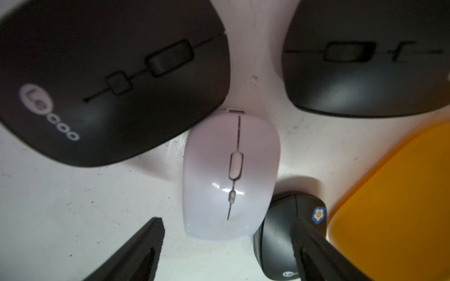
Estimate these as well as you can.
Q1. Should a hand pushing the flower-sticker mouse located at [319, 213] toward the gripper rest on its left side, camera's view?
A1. no

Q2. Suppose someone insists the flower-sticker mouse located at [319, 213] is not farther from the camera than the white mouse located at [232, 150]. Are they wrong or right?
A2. wrong

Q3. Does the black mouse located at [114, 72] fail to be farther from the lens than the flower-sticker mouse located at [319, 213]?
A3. yes

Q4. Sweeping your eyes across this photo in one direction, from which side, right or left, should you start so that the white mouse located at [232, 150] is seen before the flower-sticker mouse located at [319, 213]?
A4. left

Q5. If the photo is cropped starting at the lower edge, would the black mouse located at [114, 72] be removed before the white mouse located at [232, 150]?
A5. no

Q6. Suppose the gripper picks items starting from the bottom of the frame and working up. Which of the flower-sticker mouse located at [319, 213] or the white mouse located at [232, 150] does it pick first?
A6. the flower-sticker mouse

